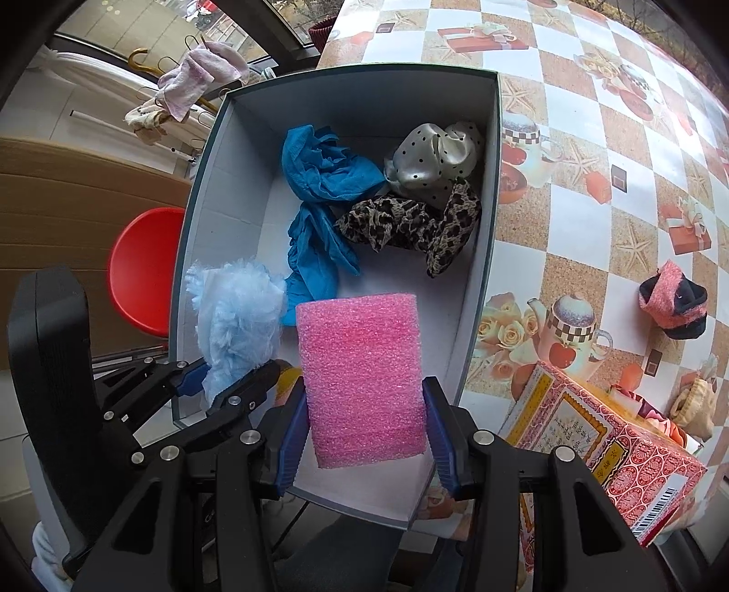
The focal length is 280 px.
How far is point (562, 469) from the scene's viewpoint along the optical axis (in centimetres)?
5.5

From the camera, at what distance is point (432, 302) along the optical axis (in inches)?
8.65

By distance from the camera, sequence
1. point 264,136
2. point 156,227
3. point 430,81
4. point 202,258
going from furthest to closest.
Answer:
point 156,227, point 264,136, point 202,258, point 430,81

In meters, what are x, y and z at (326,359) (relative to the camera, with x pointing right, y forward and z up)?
(-0.016, 0.110, -0.019)

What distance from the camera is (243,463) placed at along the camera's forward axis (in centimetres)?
6.2

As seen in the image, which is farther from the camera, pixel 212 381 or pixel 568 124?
pixel 568 124

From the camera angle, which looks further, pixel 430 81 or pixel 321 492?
pixel 321 492

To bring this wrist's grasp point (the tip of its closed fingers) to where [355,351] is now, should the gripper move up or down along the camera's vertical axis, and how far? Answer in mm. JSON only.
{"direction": "up", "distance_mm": 20}

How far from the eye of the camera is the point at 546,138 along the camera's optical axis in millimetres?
181

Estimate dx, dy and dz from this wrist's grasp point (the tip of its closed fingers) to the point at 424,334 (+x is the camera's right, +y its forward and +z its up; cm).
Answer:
(4.5, 9.3, 1.8)

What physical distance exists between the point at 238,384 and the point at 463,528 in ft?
0.84

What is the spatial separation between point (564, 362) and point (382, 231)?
0.18 metres

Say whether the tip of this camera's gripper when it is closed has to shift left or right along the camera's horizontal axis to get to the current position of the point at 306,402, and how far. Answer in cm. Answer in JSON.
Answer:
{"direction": "left", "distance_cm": 2.6}

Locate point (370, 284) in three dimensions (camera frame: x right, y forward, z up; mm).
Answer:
(2, 232, 22)

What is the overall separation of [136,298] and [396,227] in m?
0.58

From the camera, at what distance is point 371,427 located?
4.26 inches

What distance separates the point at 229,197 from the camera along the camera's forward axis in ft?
0.67

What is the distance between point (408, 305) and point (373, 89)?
0.16m

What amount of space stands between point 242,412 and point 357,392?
0.210ft

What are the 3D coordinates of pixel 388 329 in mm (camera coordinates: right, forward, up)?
(9, 113, -7)

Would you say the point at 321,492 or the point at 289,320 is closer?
the point at 321,492

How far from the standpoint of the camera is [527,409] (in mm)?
175

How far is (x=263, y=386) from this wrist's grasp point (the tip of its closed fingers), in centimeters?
6.7

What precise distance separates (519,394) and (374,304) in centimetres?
17.0

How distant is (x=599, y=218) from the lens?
0.567 ft

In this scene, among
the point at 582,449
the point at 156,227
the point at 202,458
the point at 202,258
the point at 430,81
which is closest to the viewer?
the point at 202,458

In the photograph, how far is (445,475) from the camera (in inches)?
2.76
